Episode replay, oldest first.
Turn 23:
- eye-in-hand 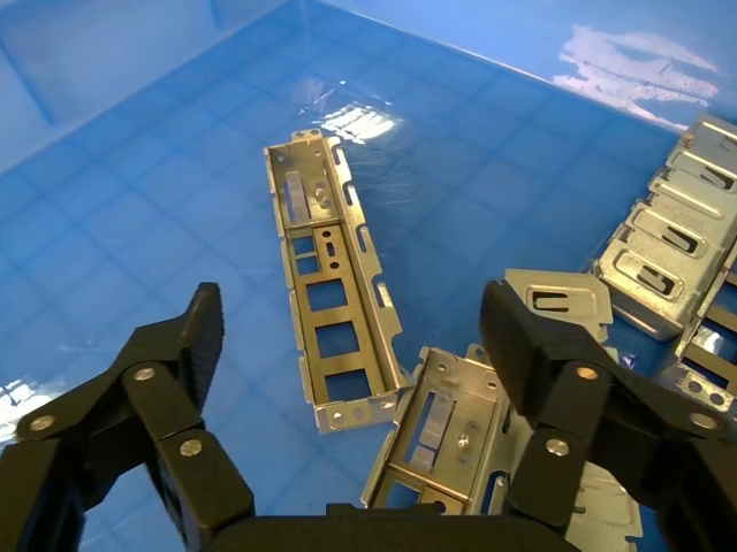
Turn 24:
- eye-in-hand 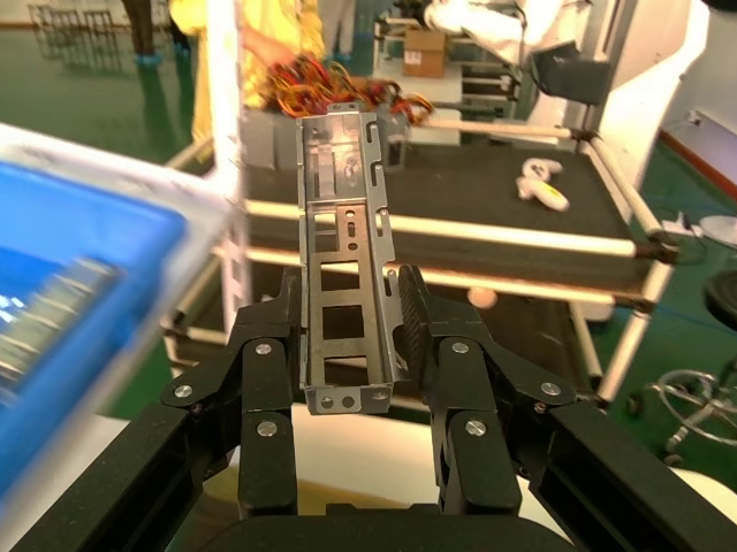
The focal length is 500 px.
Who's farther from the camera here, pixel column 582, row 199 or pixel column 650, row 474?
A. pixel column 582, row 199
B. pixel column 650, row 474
A
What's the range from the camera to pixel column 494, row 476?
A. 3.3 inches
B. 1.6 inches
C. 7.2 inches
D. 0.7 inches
A
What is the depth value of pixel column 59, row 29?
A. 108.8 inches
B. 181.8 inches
B
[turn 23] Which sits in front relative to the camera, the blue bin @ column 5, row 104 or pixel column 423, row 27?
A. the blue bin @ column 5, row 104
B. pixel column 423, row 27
A
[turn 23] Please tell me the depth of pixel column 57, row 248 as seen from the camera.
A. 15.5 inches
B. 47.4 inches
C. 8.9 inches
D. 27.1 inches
C
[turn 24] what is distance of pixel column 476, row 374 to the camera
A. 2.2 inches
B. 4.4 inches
B
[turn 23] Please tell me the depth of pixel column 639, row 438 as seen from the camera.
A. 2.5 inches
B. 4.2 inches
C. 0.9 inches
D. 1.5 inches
B
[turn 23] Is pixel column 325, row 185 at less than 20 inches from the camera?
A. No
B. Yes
B
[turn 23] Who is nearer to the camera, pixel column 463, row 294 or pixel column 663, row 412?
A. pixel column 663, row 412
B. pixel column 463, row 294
A
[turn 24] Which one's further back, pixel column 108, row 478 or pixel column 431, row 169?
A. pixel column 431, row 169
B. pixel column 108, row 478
A
